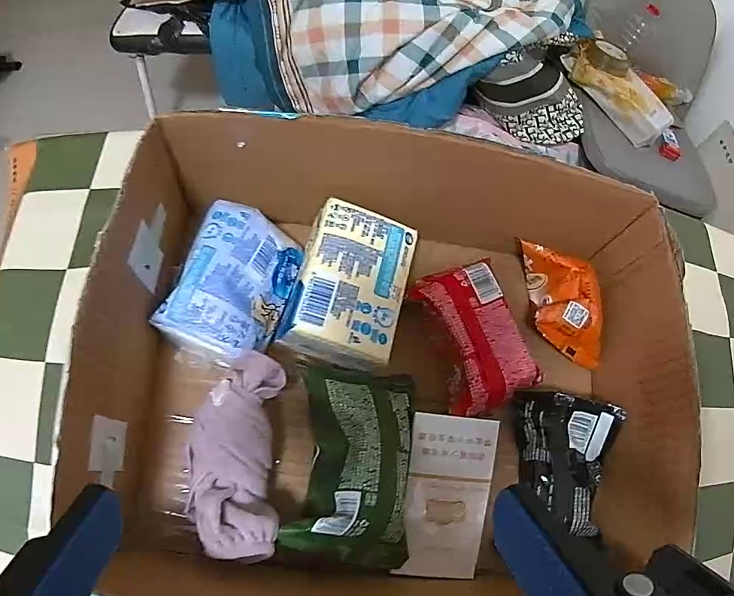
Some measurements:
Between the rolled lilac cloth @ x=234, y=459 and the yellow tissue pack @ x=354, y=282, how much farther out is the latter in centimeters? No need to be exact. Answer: 5 cm.
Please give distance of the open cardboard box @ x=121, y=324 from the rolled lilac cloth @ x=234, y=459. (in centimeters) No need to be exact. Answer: 10 cm.
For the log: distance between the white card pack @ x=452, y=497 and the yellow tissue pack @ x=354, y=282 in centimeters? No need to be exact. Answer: 15 cm.
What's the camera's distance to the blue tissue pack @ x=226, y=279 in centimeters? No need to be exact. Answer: 27 cm.
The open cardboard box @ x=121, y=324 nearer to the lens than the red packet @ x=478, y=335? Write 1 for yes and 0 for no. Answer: 1
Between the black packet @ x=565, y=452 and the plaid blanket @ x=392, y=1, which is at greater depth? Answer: The plaid blanket.
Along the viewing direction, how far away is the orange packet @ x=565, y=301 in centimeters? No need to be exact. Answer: 30 cm.
